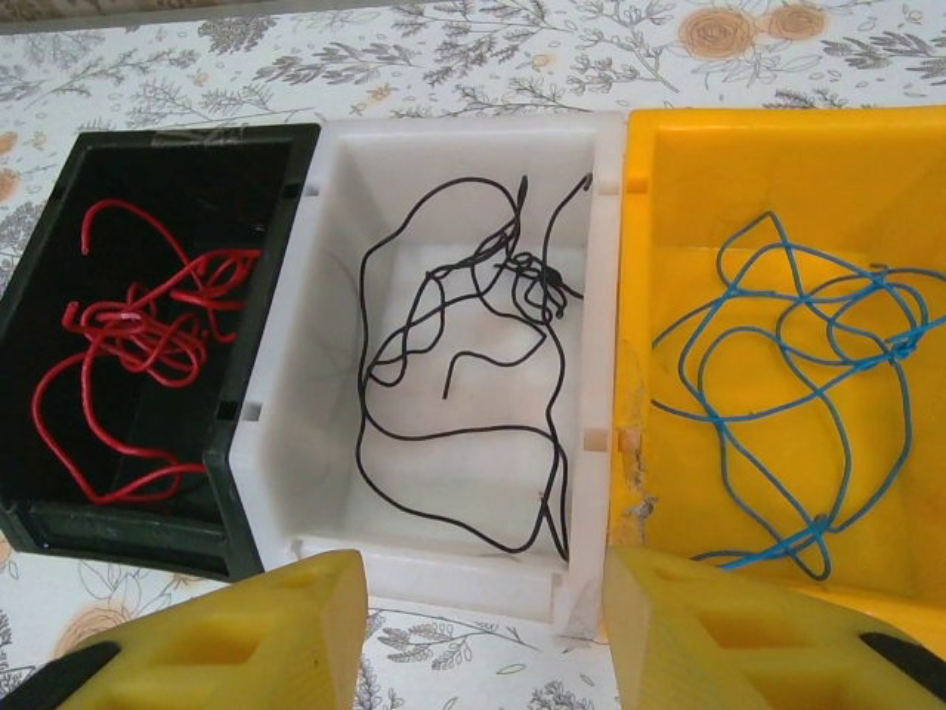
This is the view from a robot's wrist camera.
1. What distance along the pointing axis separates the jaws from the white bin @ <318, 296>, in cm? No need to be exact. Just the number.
14
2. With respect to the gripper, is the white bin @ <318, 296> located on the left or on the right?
left
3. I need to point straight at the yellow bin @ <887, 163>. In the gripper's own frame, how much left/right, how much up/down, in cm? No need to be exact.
right by 14 / up by 5
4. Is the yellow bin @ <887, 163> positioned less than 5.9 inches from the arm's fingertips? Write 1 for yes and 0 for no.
0
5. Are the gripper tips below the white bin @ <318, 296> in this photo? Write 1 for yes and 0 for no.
1
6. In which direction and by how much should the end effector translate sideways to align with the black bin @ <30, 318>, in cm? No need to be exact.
left by 18
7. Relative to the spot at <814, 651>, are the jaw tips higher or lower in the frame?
higher
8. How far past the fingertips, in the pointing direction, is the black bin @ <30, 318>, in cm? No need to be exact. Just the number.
15
